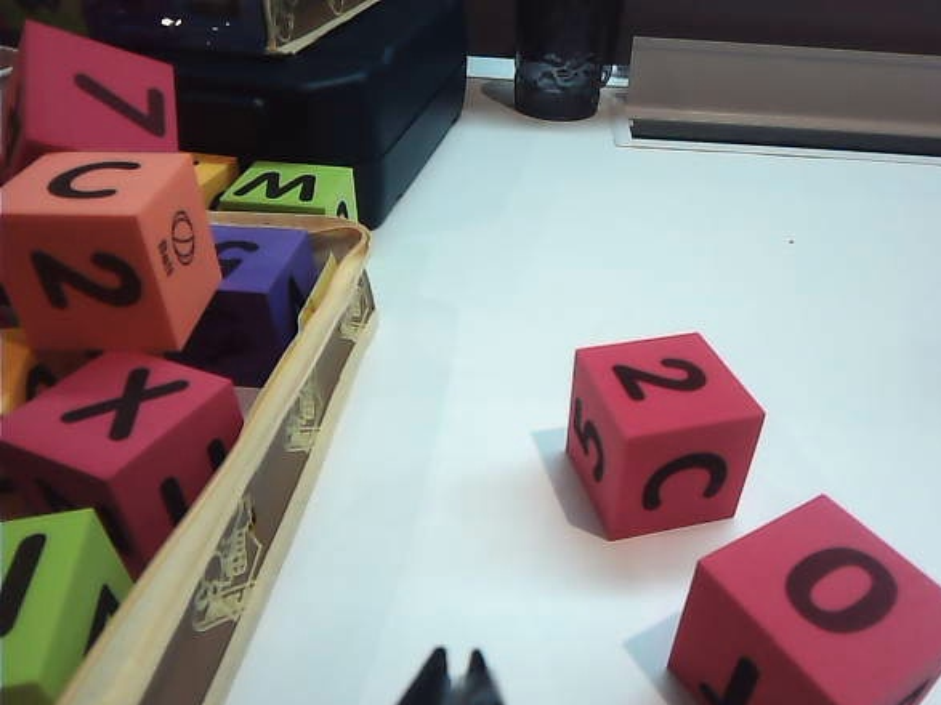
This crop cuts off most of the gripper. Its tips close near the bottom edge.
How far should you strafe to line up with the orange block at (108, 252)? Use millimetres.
Centering the tool tip on the orange block at (108, 252) calls for a sideways translation of 122 millimetres left.
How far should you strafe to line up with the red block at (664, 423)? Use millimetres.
Centering the tool tip on the red block at (664, 423) calls for a sideways translation of 53 millimetres right.
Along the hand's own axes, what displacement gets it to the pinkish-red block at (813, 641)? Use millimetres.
In gripper coordinates, the offset from the fingertips to the pinkish-red block at (813, 641) is 77 millimetres right, 59 millimetres down and 60 millimetres forward.
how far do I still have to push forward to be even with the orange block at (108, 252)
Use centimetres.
Along the tool axis, the orange block at (108, 252) sits beyond the tool tip by 15.4 centimetres.
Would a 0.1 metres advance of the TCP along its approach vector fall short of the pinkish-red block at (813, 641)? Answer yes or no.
No.
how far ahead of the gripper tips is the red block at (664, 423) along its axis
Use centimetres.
Depth-wise, along the approach, the red block at (664, 423) lies in front of the fingers by 13.7 centimetres.
